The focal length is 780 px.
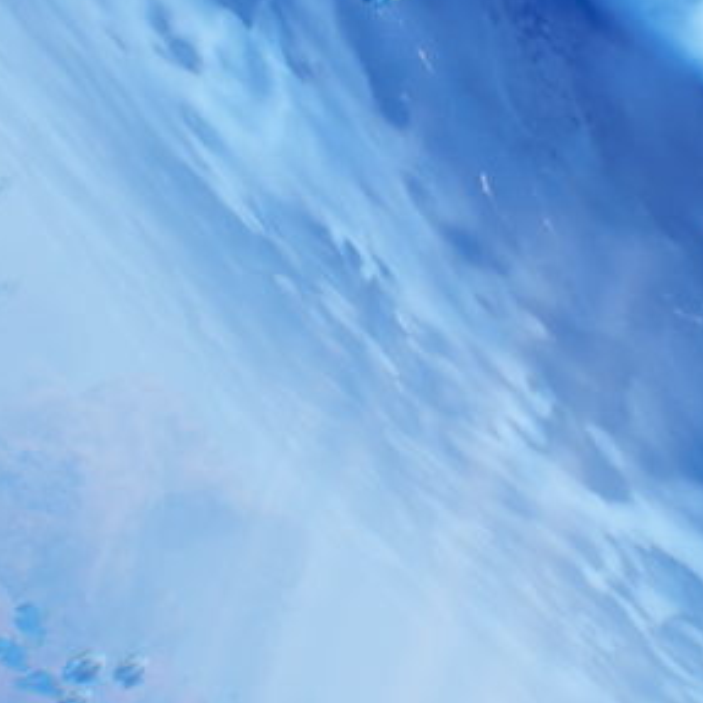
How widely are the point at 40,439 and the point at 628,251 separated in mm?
25394

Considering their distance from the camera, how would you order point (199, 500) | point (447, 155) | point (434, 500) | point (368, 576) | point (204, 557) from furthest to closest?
point (368, 576) → point (204, 557) → point (199, 500) → point (434, 500) → point (447, 155)

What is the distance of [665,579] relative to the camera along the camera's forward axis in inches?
744

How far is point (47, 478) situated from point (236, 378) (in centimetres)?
1563

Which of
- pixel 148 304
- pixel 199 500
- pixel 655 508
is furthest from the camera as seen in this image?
pixel 148 304

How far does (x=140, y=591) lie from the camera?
32.3 meters

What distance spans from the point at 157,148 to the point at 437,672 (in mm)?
72276

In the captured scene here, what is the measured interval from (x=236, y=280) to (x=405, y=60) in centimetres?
1789

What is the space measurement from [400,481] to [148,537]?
9.54 m

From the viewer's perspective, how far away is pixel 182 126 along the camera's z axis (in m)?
20.3

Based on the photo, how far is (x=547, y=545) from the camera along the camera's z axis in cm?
2385

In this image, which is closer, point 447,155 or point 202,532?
point 447,155

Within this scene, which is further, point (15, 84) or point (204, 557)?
point (204, 557)

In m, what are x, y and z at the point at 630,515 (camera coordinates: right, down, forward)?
(6.16, 3.47, 17.56)

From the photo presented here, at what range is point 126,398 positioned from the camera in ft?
118

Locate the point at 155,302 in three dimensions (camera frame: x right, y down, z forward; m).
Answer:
(-10.90, -3.09, 45.48)

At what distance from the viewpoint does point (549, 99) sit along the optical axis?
9.35 meters

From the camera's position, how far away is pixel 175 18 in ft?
51.6

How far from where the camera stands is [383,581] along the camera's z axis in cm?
6168

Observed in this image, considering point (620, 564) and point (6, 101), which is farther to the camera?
point (6, 101)

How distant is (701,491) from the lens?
14.3 meters

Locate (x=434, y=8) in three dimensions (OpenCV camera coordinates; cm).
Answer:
(109, -451, 963)

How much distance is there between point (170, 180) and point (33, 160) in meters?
20.1
